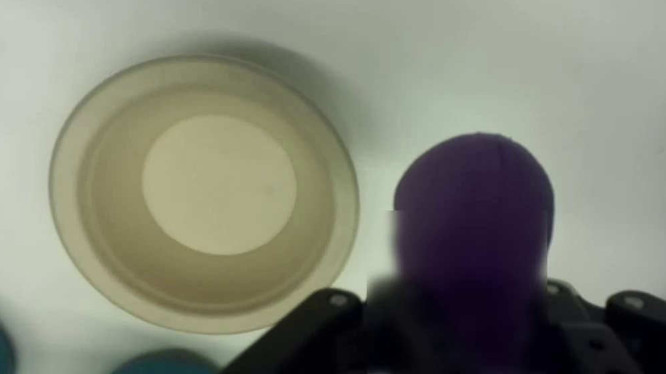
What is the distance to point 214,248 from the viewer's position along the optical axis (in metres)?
0.30

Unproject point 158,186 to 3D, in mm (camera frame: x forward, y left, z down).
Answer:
(283, 98, 0)

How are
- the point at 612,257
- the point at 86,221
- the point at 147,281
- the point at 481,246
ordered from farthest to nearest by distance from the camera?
the point at 612,257
the point at 147,281
the point at 86,221
the point at 481,246

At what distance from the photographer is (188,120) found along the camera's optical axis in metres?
0.27

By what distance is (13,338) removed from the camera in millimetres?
323

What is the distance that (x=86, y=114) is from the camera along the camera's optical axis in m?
0.23

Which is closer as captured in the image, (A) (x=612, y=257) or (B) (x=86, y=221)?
(B) (x=86, y=221)

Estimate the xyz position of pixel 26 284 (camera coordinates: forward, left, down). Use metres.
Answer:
(0.310, 0.187, 0.060)

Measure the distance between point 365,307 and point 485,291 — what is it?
0.03 metres

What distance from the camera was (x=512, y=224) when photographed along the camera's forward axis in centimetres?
12.0

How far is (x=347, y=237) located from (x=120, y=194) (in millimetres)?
126

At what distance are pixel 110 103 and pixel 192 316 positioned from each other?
0.12m

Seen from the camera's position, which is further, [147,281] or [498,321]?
[147,281]

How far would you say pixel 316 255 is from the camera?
0.28 meters

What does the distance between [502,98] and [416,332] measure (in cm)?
21.7

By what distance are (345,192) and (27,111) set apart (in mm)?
177

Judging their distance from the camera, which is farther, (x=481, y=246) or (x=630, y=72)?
(x=630, y=72)

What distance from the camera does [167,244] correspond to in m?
0.29

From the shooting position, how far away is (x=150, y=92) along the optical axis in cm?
23.4

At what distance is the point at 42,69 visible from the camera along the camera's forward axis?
0.27 metres

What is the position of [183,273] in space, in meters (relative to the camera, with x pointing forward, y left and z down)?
(0.290, 0.087, 0.051)

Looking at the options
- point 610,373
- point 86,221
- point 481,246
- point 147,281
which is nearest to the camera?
point 610,373

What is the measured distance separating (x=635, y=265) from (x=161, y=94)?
31.3 centimetres
